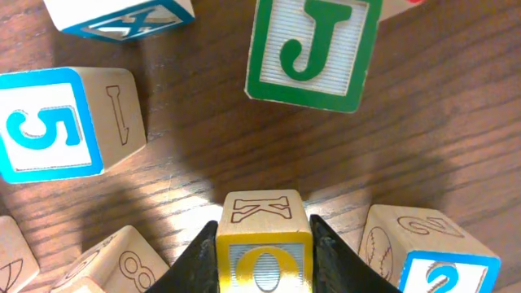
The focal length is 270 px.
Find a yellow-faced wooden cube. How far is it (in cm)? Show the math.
Pixel: (264, 236)
Endpoints: (216, 241), (312, 241)
Span in pixels = 312 - 216 = 96 px
True span ≈ 2.8 cm
Distance = focal length * true span / span in pixels = 270 * 2.8 / 96 = 7.9 cm
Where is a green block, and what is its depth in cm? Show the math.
Pixel: (313, 39)
Endpoints: (251, 39), (370, 57)
Span in pixels = sqrt((370 - 251)^2 + (57 - 39)^2) = 120 px
True span ≈ 3.0 cm
Distance = focal length * true span / span in pixels = 270 * 3.0 / 120 = 6.8 cm
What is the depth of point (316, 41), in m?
0.064
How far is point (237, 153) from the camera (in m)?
0.104
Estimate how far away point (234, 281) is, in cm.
8.0
